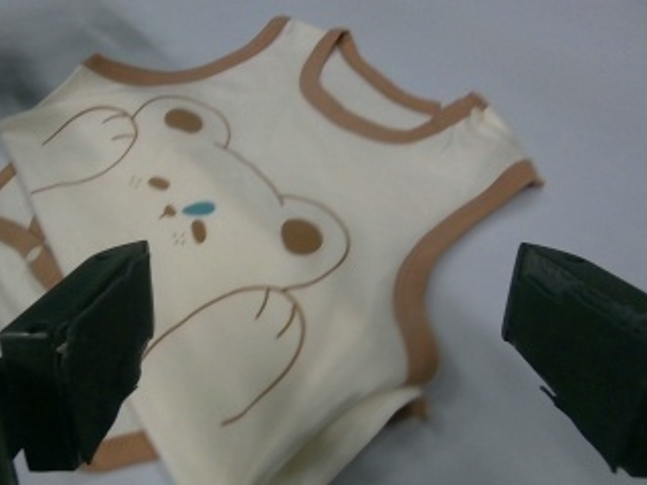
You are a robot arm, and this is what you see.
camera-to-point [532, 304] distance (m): 0.090
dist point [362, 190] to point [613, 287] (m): 0.160
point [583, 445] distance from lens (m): 0.162
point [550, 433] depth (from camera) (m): 0.164
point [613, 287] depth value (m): 0.077
